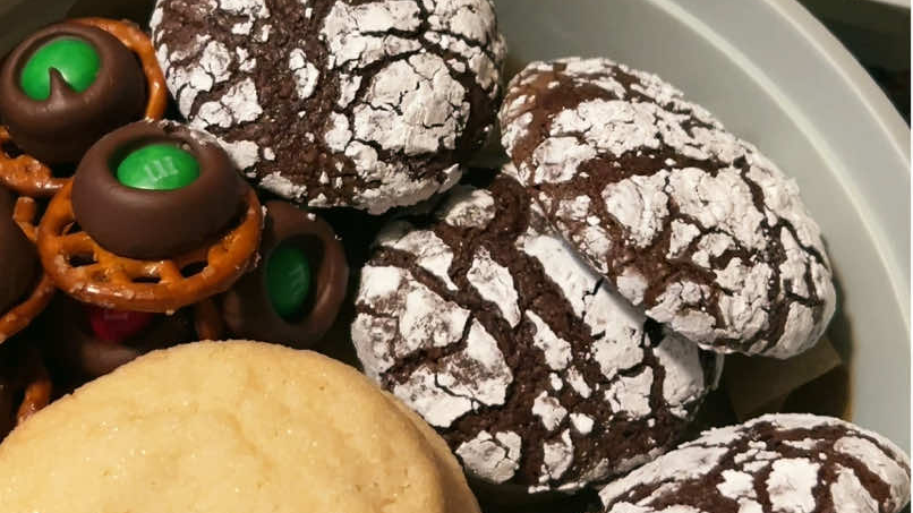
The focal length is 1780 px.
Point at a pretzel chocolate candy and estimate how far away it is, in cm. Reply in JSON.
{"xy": [145, 274], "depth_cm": 26.1}
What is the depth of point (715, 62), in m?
0.302
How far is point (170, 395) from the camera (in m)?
0.253
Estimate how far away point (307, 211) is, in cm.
28.9
